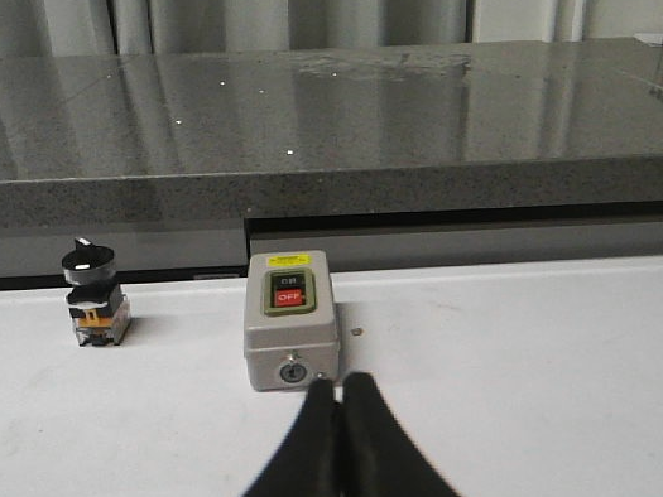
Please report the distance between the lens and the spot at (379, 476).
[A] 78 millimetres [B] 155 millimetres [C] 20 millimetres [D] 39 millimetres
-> [A] 78 millimetres
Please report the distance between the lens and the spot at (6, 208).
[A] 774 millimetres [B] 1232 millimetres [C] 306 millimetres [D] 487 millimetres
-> [D] 487 millimetres
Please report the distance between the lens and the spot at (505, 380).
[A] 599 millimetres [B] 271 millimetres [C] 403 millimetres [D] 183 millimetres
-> [C] 403 millimetres
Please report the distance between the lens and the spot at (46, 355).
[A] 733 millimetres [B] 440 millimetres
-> [B] 440 millimetres
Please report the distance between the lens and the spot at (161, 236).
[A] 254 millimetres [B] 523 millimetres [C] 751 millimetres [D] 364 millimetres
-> [B] 523 millimetres
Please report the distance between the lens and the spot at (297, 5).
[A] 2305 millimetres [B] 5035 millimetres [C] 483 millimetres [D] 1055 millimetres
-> [D] 1055 millimetres
